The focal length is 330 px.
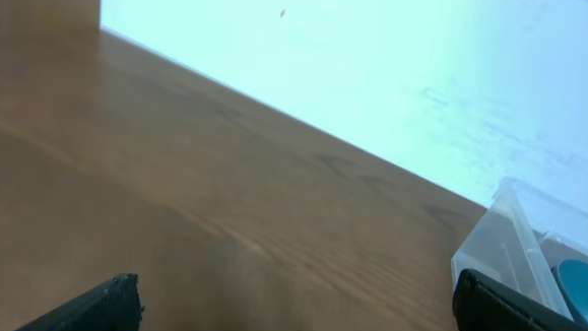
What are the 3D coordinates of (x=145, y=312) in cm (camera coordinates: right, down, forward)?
(-12.0, 11.9, 26.1)

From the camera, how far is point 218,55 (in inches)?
24.49

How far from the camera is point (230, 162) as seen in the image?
0.460m

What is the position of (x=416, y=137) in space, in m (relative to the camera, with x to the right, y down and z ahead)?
(0.224, -0.051, 0.606)

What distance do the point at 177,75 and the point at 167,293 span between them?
1.479ft

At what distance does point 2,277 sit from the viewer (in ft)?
0.798

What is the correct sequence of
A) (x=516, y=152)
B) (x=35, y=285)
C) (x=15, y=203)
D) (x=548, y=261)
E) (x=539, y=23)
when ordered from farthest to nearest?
1. (x=516, y=152)
2. (x=539, y=23)
3. (x=548, y=261)
4. (x=15, y=203)
5. (x=35, y=285)

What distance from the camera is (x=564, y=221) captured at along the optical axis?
0.408m

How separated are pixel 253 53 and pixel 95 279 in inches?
18.07

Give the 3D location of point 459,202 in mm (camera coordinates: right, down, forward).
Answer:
(308, 69, 614)

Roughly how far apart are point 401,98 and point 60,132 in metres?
0.511

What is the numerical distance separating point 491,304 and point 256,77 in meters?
0.593

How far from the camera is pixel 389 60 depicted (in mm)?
554

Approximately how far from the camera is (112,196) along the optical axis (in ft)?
1.117

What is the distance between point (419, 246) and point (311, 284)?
0.201 metres

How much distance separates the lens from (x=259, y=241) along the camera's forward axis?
1.194ft

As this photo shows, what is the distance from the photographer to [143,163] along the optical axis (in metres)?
0.396

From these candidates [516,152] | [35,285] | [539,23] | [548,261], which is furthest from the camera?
[516,152]

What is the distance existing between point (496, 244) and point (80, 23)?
75.0 cm

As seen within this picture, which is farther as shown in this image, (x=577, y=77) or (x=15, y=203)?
(x=577, y=77)

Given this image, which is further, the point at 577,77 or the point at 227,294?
the point at 577,77

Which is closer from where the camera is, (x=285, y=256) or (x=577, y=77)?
(x=285, y=256)

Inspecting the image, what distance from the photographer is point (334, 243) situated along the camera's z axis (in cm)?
40.4
